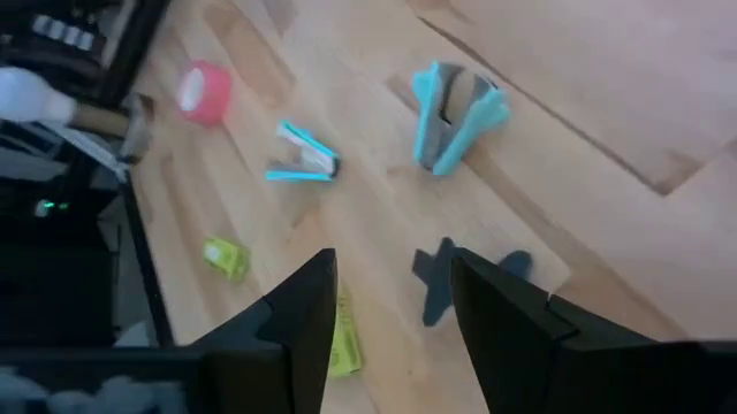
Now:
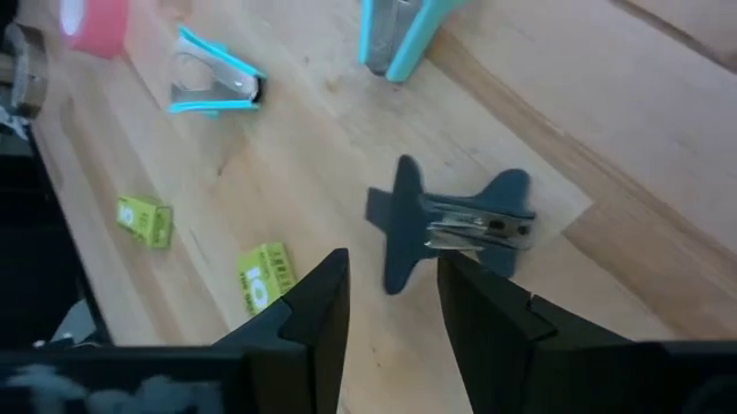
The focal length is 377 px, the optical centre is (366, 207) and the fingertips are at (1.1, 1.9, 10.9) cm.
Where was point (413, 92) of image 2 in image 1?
[452, 184]
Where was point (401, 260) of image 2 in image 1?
[439, 301]
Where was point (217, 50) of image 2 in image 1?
[306, 136]
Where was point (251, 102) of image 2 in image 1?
[329, 177]
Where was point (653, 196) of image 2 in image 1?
[614, 271]
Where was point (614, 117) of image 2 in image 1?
[589, 216]
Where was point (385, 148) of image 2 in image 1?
[429, 222]
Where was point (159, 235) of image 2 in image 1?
[238, 270]
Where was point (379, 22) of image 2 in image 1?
[430, 133]
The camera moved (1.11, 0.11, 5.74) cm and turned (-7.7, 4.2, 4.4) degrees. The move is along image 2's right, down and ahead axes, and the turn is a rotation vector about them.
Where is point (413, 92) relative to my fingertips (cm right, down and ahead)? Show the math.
Match in image 1: (452, 184)
Lens distortion: small
With the camera's turn undone = (452, 184) rotated by (7.7, -4.2, -4.4) degrees = (421, 128)
Disparity in y = 128 − 92 = 36 px
Pixels from centre = 128 − 207 = -79 px
Depth = (focal length × move down − pixels from centre × move ahead) ÷ disparity = (377 × 0.11 − (-79) × 5.74) ÷ 36 = (41.47 − (-453.46)) ÷ 36 = 494.93 ÷ 36 = 13.7 cm
Right of the camera = (x − centre x) × depth ÷ focal length = (413 − 366) × 13.7 ÷ 377 = 1.7 cm
Down from the camera = (y − centre y) × depth ÷ focal length = (92 − 207) × 13.7 ÷ 377 = -4.2 cm
From the fingertips = (right, down, depth) − fingertips = (1.7, -4.2, 13.7) − (1.1, 1.9, 10.9) = (0.6, -6.1, 2.8) cm
Between the fingers? no
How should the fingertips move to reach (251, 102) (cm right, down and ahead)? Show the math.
Match in image 1: (329, 177)
Lens distortion: small
With the camera's turn undone = (329, 177) rotated by (7.7, -4.2, -4.4) degrees = (296, 129)
Disparity in x = 296 − 251 = 45 px
Pixels from centre = 296 − 366 = -70 px
Depth = (focal length × move right − pixels from centre × move ahead) ÷ disparity = (377 × 1.11 − (-70) × 5.74) ÷ 45 = (418.47 − (-401.8)) ÷ 45 = 820.27 ÷ 45 = 18.2 cm
Right of the camera = (x − centre x) × depth ÷ focal length = (251 − 366) × 18.2 ÷ 377 = -5.6 cm
Down from the camera = (y − centre y) × depth ÷ focal length = (102 − 207) × 18.2 ÷ 377 = -5.1 cm
From the fingertips = (right, down, depth) − fingertips = (-5.6, -5.1, 18.2) − (1.1, 1.9, 10.9) = (-6.7, -7.0, 7.3) cm
Between the fingers? no
